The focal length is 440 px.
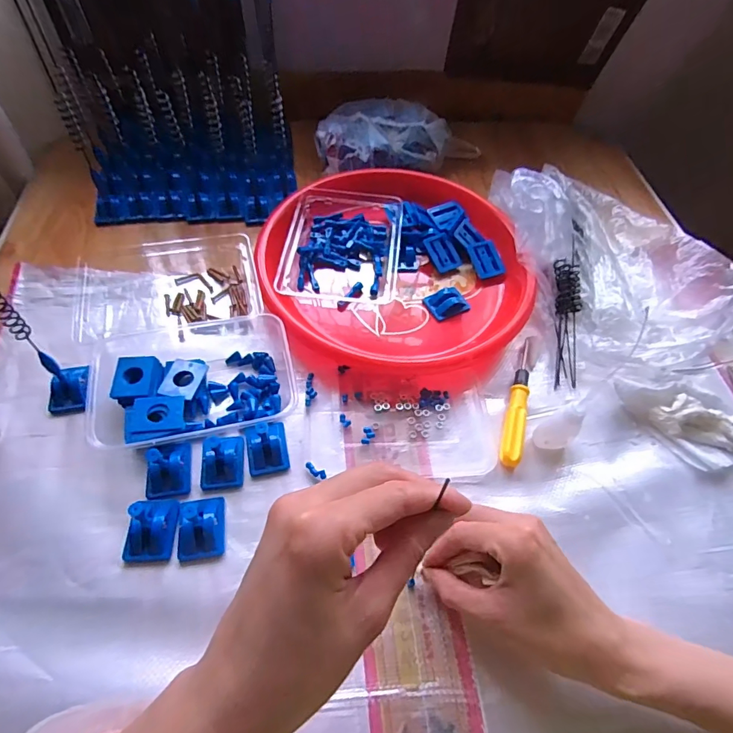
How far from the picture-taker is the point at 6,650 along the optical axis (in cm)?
29.5

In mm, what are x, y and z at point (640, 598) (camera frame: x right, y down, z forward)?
(211, 179, 341)

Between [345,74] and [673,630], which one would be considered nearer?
[673,630]

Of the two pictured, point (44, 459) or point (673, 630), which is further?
point (44, 459)

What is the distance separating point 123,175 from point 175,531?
0.45 metres

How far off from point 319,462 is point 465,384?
0.518 ft

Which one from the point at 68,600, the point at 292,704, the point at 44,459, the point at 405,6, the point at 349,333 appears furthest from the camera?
the point at 405,6

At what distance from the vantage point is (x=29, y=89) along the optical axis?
1.863 ft

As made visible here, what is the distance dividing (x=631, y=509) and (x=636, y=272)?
252mm

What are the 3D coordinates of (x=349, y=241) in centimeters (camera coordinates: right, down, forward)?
(-1.9, -14.5, 51.5)

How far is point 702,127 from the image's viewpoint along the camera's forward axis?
0.94 metres

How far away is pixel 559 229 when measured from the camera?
0.44 meters

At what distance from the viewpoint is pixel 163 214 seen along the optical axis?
0.55 m

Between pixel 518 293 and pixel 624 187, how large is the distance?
32.3 cm

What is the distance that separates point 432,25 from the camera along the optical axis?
63.3 cm

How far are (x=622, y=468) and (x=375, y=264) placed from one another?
1.059 feet

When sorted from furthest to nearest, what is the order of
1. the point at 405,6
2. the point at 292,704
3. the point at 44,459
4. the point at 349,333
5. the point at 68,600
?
the point at 405,6 → the point at 349,333 → the point at 44,459 → the point at 68,600 → the point at 292,704

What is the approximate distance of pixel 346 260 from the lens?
512mm

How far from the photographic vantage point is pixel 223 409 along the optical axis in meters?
0.40

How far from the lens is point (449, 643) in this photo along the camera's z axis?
1.035 feet

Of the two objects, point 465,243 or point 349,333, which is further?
point 465,243

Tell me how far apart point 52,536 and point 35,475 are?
0.05 meters

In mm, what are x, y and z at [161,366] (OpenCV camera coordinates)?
(-188, 0, 407)
